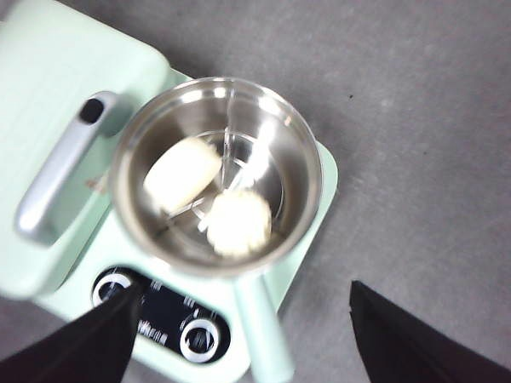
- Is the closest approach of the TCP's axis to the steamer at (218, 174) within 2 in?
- Yes.
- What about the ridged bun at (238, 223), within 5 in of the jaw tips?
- No.
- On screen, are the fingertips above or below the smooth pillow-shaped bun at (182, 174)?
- The fingertips appear below the smooth pillow-shaped bun at (182, 174) in the image.
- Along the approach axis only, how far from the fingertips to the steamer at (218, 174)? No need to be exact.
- That'd be 8 in.
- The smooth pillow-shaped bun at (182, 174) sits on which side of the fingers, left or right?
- Confirmed: left.
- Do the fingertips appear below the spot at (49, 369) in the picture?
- No.
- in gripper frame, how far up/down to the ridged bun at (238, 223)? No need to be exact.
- The gripper's vertical error to the ridged bun at (238, 223), expressed in its own frame, is 2 in down.
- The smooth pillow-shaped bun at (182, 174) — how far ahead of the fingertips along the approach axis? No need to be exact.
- The smooth pillow-shaped bun at (182, 174) is 7 in ahead.
